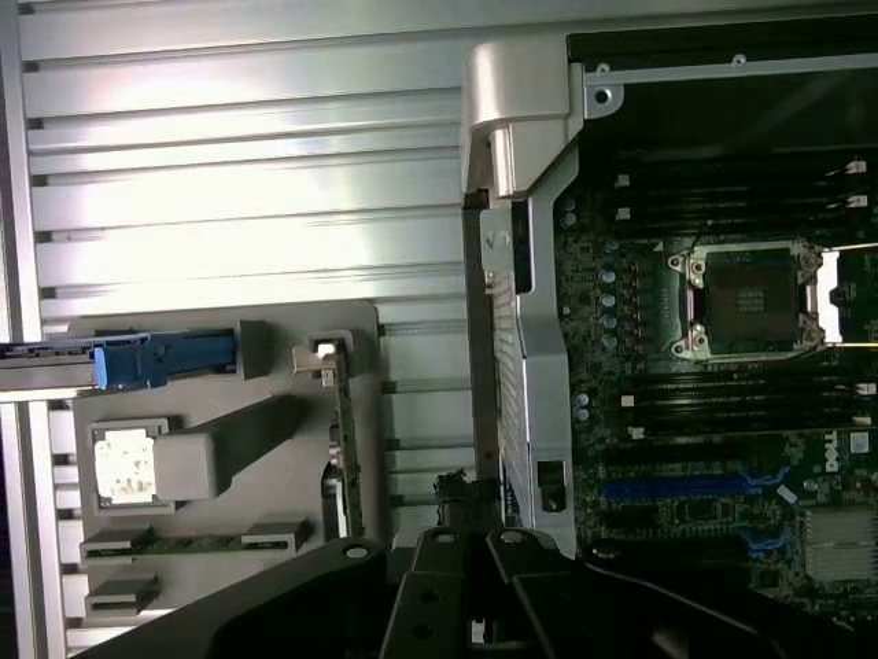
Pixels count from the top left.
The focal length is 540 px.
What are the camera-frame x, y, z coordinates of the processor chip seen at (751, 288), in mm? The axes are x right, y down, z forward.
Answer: [200, -30, 343]
